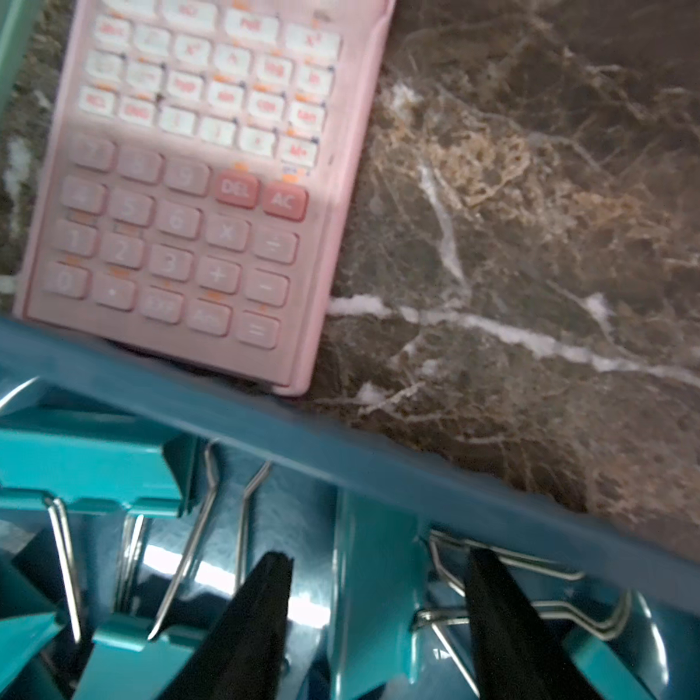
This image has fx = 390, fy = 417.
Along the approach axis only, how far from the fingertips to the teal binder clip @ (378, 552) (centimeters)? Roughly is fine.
1 cm
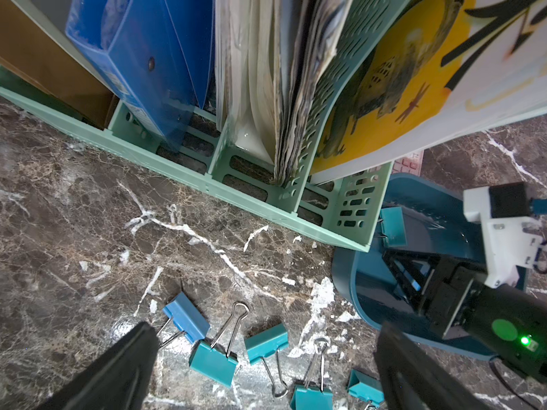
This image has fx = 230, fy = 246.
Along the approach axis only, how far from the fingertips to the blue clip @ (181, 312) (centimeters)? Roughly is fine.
11 cm
